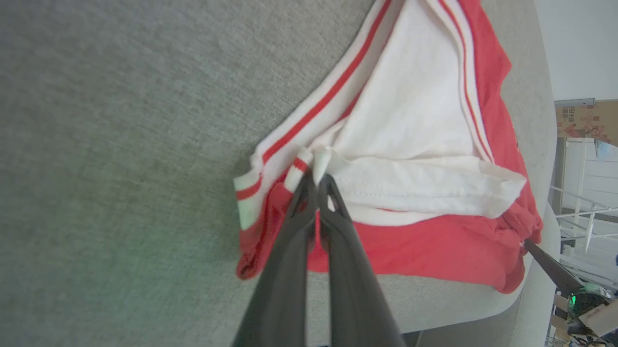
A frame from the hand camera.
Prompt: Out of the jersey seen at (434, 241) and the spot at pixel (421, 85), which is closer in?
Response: The spot at pixel (421, 85)

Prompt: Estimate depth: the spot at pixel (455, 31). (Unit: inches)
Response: 5.3 in

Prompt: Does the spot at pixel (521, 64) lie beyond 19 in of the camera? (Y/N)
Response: N

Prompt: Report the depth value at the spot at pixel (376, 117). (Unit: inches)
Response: 4.8 in

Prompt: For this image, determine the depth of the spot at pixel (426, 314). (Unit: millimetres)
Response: 230 mm

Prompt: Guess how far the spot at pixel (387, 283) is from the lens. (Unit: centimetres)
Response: 17.6 cm

